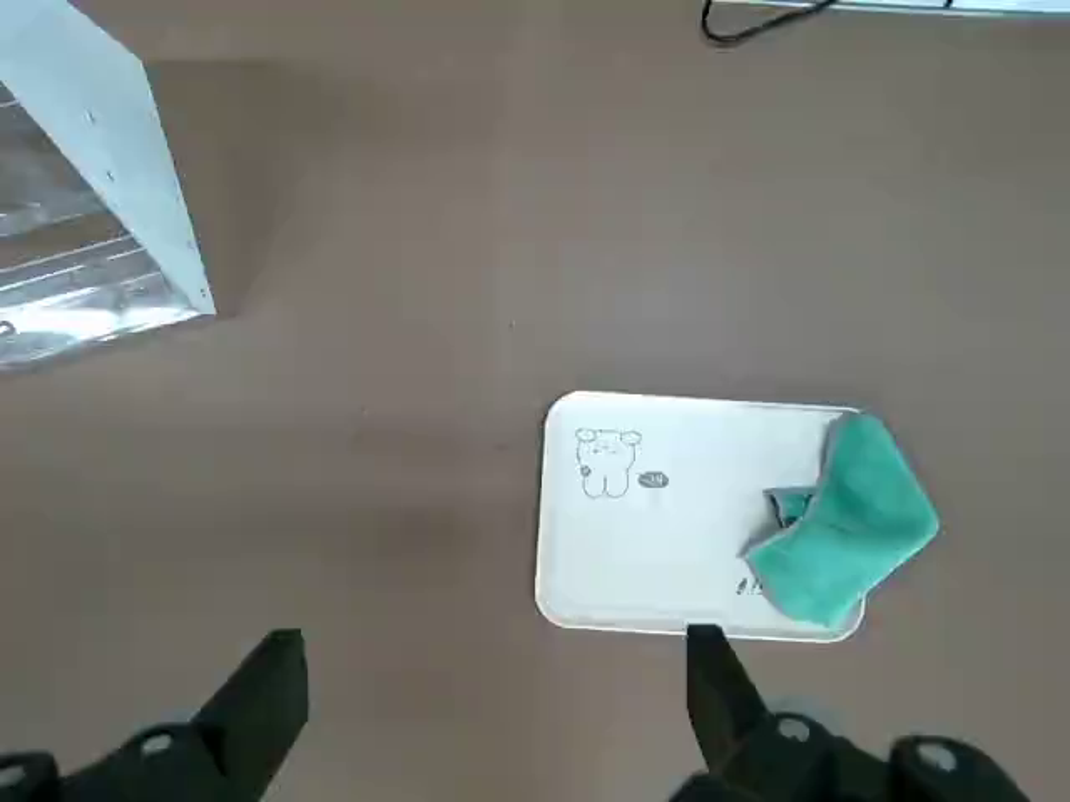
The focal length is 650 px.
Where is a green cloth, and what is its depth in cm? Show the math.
Location: (848, 523)
Endpoints: (762, 589), (905, 461)
Size in the image = sqrt((905 - 762)^2 + (589 - 461)^2) = 192 px
Real size: about 17.1 cm
Depth = focal length * real size / size in the image = 650 * 17.1 / 192 = 57.9 cm
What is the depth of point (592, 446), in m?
0.596
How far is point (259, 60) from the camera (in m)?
0.576
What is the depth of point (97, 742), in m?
0.611
